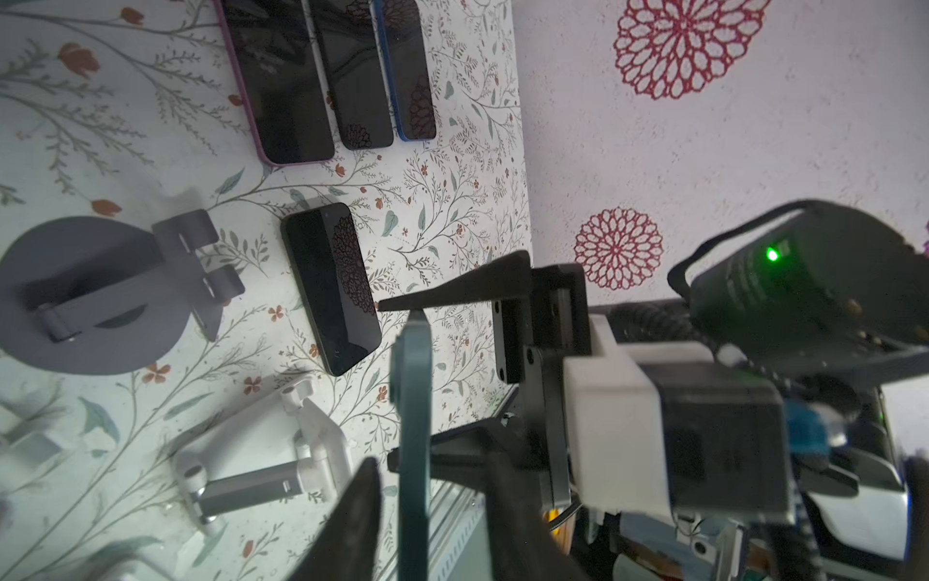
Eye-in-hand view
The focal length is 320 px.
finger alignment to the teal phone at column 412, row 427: Left by 0.6 cm and up by 2.0 cm
